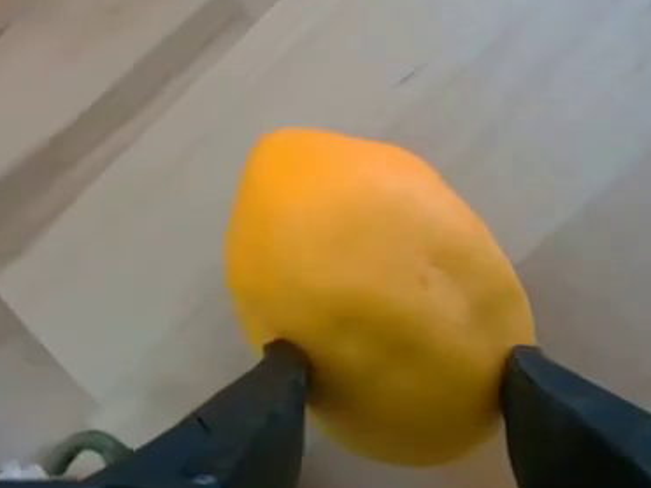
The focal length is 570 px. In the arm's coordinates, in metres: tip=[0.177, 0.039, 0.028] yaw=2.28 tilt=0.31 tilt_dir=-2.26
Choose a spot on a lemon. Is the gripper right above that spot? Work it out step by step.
Lemon: pixel (374, 294)
Where the gripper would land: (387, 372)
Offset right in the picture: about -0.003 m
Offset up in the picture: about 0.015 m
Picture right, in the arm's axes = (cos(yaw), sin(yaw)) = (cos(2.28), sin(2.28)) = (-0.651, 0.759)
Picture up, in the arm's axes = (-sin(yaw), cos(yaw)) = (-0.759, -0.651)
Move = offset right * picture right + offset up * picture up = -0.003 * (-0.651, 0.759) + 0.015 * (-0.759, -0.651) = (-0.009, -0.012) m
Target = tip + move = (0.177, 0.039) + (-0.009, -0.012) = (0.168, 0.027) m
Length of the move = sqrt((-0.009)^2 + (-0.012)^2) = 0.015 m
Lined up (within 0.02 m)? 0.015 < 0.02, so yes
